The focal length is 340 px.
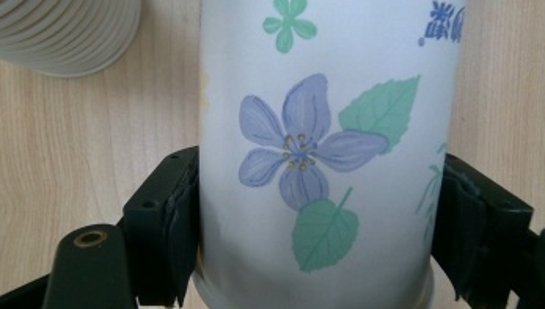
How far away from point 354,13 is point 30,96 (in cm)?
17.7

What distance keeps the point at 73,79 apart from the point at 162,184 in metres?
0.133

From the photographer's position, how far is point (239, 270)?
0.061 metres

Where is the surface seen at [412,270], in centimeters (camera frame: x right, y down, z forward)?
(2.6, 2.1, 6.1)

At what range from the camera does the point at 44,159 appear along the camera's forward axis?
169mm

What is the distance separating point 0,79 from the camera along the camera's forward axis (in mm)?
167

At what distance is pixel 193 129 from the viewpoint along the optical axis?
0.564ft

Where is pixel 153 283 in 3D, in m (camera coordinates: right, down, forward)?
(-0.022, 0.024, 0.062)

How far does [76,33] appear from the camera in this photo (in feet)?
0.427

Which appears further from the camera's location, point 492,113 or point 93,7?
point 492,113

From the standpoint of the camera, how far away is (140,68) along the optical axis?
17.0 centimetres

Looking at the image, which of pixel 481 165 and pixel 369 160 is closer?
pixel 369 160

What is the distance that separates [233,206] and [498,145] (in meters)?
0.177

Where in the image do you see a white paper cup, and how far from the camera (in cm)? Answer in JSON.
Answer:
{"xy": [318, 159], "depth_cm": 5.2}

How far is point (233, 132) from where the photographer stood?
57mm

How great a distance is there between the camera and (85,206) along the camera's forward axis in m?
0.171

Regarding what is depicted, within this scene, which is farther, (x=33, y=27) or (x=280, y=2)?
(x=33, y=27)

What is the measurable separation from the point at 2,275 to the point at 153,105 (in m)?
0.115
